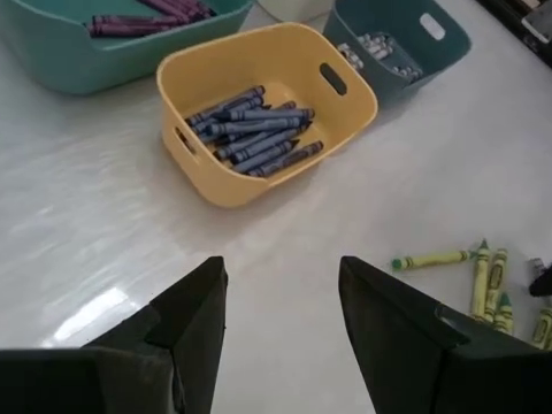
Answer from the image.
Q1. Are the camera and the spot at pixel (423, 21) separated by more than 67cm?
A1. no

